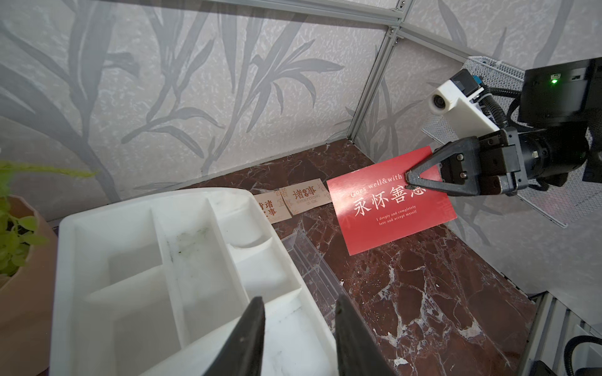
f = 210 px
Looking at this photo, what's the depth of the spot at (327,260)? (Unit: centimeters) 49.4 cm, roughly.
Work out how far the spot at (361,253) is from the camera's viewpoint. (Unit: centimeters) It's roughly 52.3 cm from the lens.
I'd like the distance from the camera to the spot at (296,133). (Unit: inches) Close to 28.7 in.
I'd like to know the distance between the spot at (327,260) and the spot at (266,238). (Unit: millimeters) Just about 283 mm.
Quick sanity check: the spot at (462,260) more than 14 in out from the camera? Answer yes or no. Yes
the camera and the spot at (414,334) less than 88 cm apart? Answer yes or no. Yes
